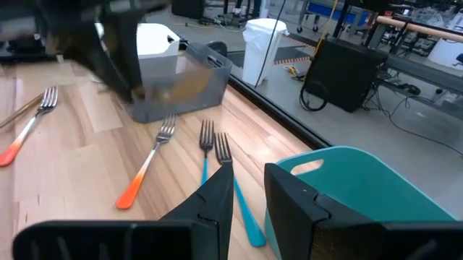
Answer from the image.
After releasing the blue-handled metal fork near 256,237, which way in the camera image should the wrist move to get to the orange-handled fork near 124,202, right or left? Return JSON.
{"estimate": "left"}
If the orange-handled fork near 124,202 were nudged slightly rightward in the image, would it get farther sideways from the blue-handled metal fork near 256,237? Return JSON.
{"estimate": "no"}
